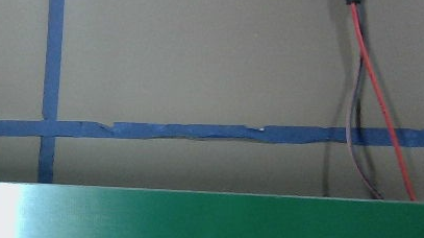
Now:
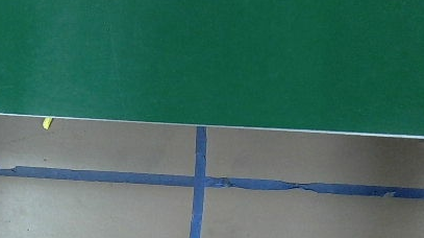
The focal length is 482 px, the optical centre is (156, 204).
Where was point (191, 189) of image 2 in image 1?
out of view
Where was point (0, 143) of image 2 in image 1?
out of view
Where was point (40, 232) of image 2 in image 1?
out of view
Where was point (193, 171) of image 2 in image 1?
out of view
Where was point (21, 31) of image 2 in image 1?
out of view
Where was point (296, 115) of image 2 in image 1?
out of view
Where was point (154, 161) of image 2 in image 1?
out of view
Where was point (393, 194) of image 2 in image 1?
out of view
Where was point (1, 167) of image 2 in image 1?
out of view
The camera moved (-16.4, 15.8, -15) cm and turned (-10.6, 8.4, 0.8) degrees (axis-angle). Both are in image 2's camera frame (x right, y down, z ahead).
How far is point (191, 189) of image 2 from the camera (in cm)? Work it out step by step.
Same point in image 1: out of view, so can't triangulate
Depth ≈ 45.6 cm
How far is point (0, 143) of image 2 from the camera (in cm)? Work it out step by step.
Same point in image 1: out of view, so can't triangulate
Depth ≈ 45.4 cm
